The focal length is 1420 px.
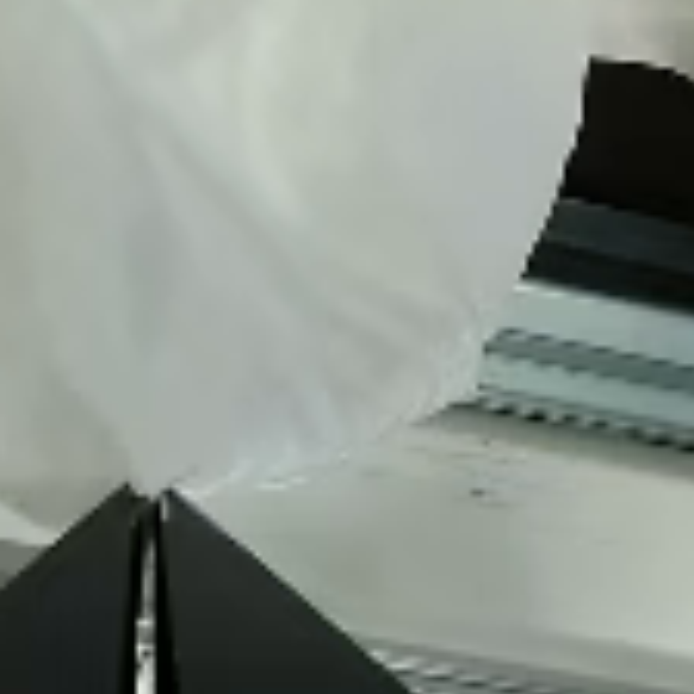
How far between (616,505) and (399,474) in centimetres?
6.3

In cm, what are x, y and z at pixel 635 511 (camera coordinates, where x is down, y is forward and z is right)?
(4.6, 41.6, 8.0)

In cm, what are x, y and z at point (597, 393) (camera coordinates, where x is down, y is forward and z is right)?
(1.3, 39.5, 6.6)

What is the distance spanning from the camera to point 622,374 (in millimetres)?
394

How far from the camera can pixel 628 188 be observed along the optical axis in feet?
1.195

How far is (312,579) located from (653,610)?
0.335 feet

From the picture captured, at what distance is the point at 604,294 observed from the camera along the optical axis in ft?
1.241

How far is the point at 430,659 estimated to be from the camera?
1.422 feet

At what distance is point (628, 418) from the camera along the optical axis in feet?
1.315

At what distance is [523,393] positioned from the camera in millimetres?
392

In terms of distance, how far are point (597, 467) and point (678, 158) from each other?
0.302 ft

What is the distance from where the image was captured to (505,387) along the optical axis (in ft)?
1.283

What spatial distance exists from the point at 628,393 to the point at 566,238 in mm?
53

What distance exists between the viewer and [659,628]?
439mm

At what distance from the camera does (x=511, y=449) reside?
400 mm

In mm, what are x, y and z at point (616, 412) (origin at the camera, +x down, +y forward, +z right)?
(18, 399, 72)

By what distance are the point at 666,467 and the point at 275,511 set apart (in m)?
0.108

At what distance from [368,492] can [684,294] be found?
0.098 meters
